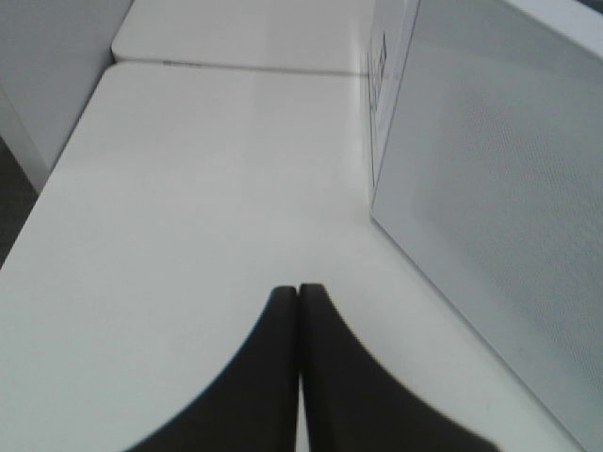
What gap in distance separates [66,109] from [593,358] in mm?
605

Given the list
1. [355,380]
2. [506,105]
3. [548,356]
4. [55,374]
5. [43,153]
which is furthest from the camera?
[43,153]

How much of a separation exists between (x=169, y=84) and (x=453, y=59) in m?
0.46

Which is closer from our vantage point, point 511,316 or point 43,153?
point 511,316

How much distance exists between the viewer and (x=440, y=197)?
373 mm

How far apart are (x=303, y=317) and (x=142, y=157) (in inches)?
19.88

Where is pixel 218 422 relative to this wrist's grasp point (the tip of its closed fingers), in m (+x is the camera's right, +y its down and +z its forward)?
(-0.011, -0.002, -0.056)

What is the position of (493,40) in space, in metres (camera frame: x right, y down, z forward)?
(0.111, -0.094, 0.268)

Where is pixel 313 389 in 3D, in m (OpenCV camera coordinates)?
(0.002, 0.032, 0.082)

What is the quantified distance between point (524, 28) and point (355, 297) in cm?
26.8

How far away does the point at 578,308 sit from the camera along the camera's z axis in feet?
0.96

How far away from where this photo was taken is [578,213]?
0.871ft

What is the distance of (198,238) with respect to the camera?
1.575 feet

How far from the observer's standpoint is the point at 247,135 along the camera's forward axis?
1.929 ft

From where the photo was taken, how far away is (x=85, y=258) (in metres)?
0.46

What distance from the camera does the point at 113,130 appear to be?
0.59 m

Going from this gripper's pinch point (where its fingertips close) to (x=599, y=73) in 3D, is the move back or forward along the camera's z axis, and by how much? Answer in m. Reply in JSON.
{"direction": "forward", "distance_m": 0.103}

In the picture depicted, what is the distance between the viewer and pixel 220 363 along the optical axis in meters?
0.39

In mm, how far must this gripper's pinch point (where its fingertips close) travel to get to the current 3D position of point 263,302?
319

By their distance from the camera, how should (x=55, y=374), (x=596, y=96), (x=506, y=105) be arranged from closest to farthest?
(x=596, y=96) → (x=506, y=105) → (x=55, y=374)

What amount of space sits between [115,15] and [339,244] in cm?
53.5

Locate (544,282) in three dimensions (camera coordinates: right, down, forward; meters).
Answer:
(0.161, 0.051, 0.309)

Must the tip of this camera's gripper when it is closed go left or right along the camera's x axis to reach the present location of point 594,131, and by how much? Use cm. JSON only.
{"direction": "right", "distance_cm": 14.9}

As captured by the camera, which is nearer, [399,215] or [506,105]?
[506,105]

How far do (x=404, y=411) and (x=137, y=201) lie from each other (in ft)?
1.60

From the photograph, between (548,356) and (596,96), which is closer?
(596,96)

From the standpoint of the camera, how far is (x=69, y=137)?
60.1 centimetres
